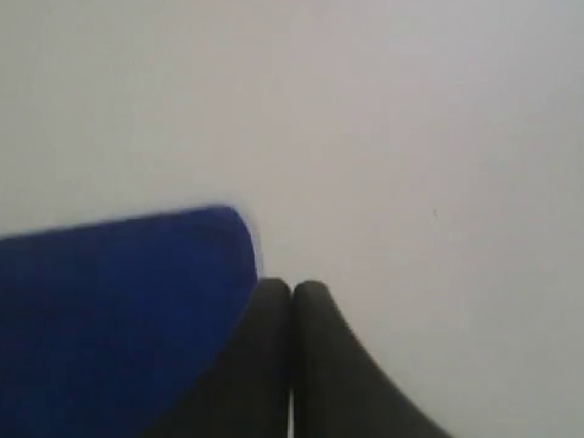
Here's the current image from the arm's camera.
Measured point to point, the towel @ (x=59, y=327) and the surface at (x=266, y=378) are 188 millimeters apart.
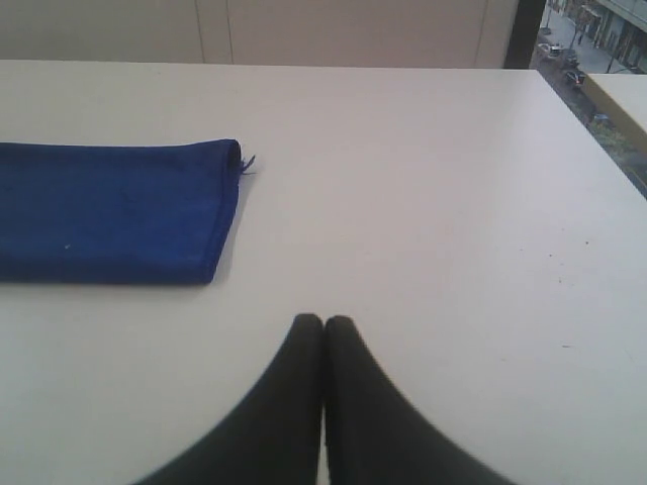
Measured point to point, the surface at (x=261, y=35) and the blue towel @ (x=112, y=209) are 468 millimeters apart.
